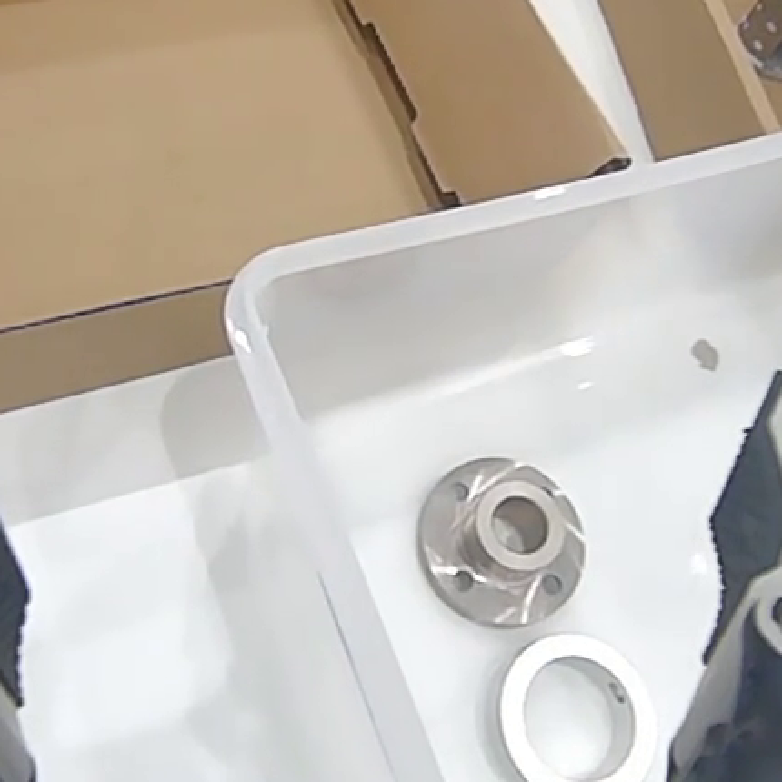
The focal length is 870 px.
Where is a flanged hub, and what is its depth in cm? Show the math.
Position in the image: (497, 541)
Endpoints: (437, 482), (562, 607)
Apparent size = sqrt((562 - 437)^2 + (607 - 482)^2) = 177 px
True size ≈ 5.8 cm
Depth = focal length * true size / apparent size = 870 * 5.8 / 177 = 28.5 cm
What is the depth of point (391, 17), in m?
0.375
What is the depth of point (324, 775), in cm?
26.4
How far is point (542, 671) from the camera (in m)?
0.287
